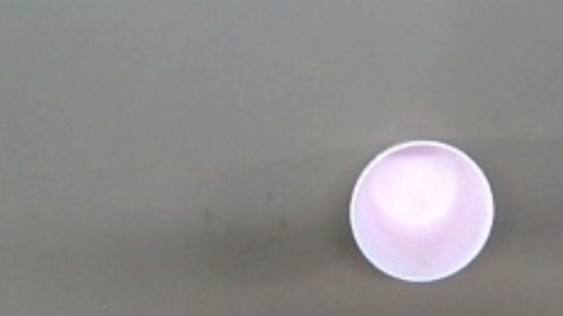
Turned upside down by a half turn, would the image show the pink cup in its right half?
no
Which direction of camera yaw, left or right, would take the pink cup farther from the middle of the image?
left
